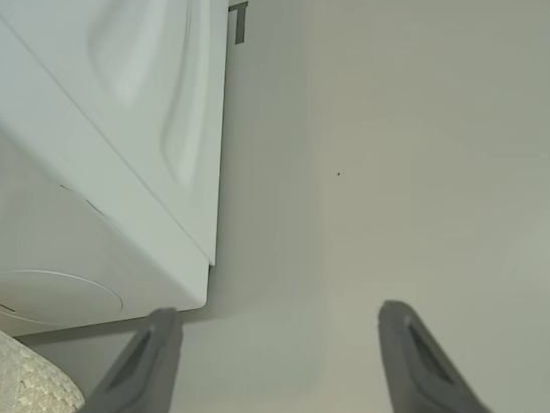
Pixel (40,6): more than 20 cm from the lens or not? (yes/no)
Yes.
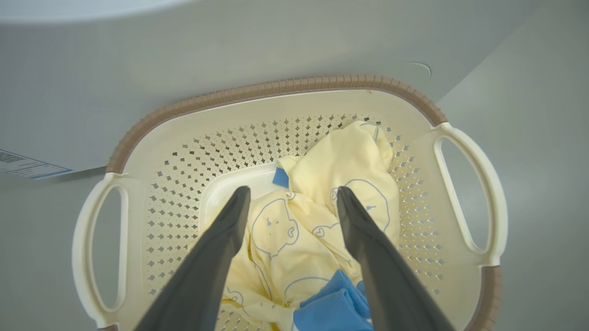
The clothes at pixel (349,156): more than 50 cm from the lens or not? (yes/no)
No.
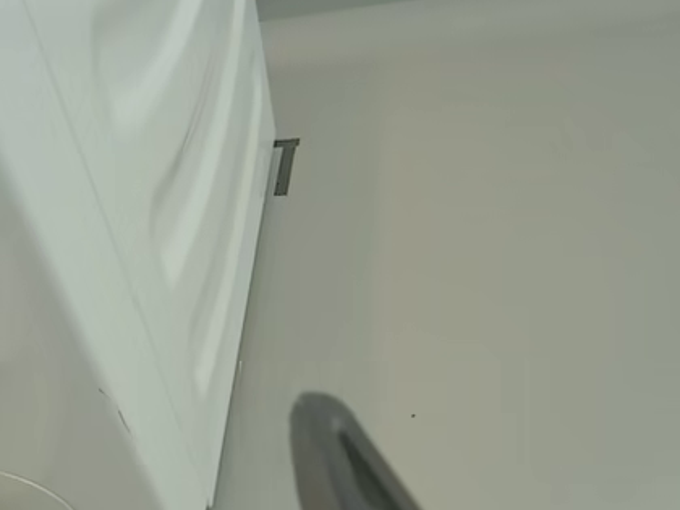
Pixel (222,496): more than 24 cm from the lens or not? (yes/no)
Yes.
